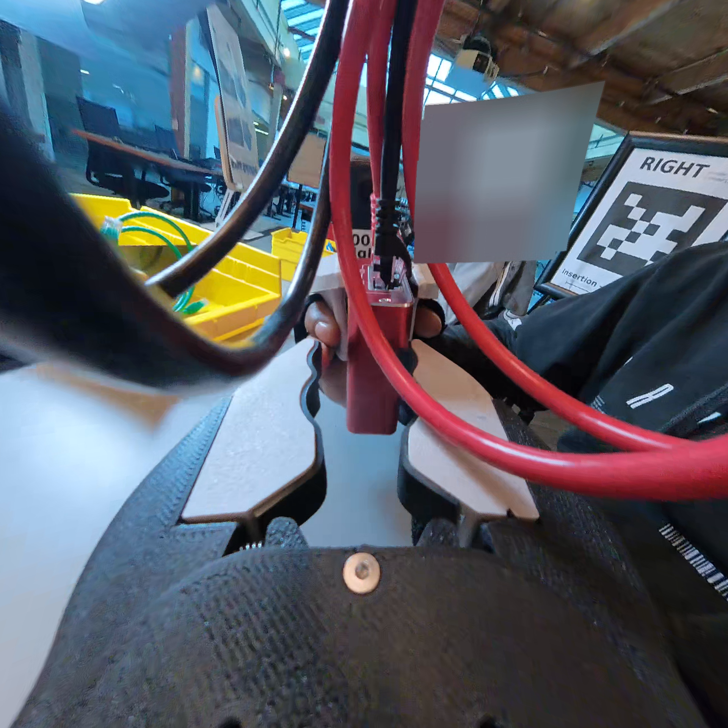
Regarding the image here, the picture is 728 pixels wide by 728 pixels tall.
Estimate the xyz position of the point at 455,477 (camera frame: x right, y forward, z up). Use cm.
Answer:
(2.1, 7.0, -2.6)

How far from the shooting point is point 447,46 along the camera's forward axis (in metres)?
3.848

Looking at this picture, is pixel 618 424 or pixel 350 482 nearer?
pixel 618 424

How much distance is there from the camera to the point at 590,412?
0.076m

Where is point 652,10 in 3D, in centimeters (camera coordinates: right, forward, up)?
(267.3, 283.2, 327.4)

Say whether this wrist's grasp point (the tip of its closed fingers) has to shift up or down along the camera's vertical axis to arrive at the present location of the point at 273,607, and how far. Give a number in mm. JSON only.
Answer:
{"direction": "down", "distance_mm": 46}

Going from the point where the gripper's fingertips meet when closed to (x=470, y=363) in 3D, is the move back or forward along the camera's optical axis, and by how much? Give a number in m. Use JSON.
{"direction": "forward", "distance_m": 0.203}

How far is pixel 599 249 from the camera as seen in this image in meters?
0.615

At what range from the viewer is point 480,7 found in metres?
3.455

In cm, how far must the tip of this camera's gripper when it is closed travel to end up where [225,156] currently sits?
107.0

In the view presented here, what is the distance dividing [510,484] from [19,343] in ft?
0.274

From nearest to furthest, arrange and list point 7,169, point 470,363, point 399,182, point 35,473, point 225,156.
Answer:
point 7,169 → point 399,182 → point 35,473 → point 470,363 → point 225,156

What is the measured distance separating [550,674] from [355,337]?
0.100 m

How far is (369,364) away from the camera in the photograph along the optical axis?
0.415ft

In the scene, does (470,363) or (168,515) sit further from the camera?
(470,363)

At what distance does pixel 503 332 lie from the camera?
1.326ft

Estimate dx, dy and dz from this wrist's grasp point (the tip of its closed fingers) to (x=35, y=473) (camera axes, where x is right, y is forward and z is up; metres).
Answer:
(-0.207, 0.049, -0.078)

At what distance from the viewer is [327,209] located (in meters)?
0.091

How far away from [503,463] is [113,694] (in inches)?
2.70

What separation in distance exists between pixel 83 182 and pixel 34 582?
5.480 meters

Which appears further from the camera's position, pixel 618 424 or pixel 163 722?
pixel 618 424

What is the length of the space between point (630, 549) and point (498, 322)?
275 millimetres

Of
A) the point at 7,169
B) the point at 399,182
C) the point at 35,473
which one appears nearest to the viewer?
the point at 7,169

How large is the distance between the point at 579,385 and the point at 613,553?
356 millimetres

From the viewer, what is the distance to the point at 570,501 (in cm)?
6.5

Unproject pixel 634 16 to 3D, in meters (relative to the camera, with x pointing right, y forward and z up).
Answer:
(2.683, 3.033, 3.455)

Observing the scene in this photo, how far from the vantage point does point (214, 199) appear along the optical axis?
14.884 ft
